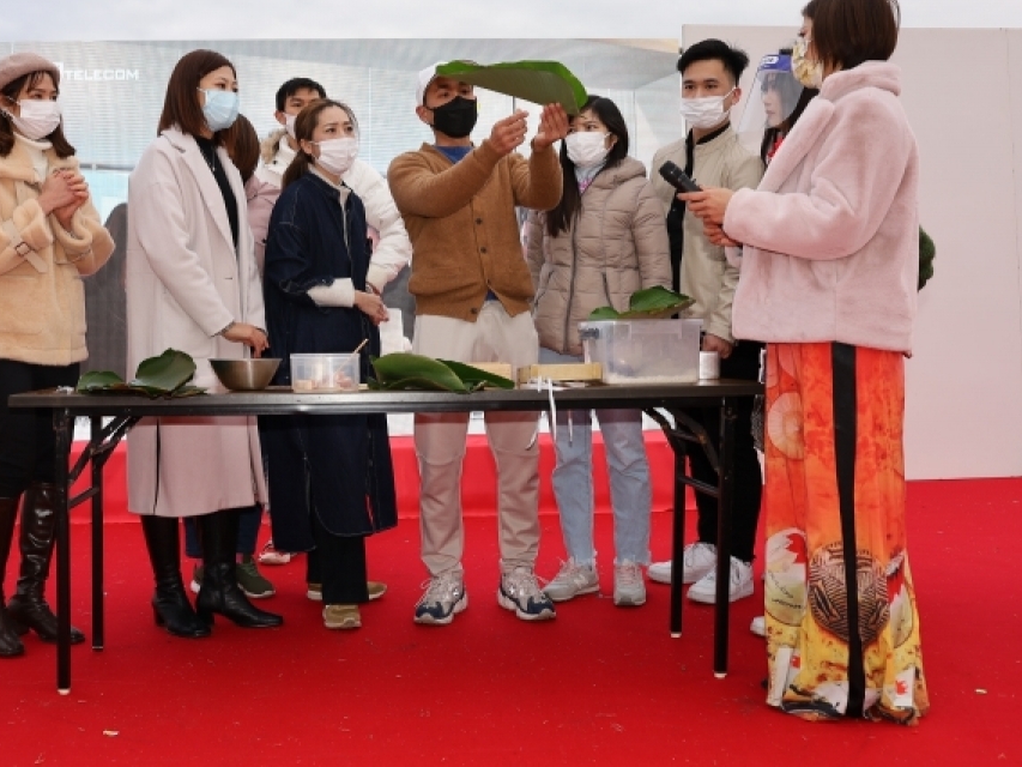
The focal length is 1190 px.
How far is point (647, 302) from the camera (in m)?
2.676
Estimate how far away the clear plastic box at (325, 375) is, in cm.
264.5
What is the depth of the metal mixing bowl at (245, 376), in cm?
268.6
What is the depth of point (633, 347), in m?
2.730
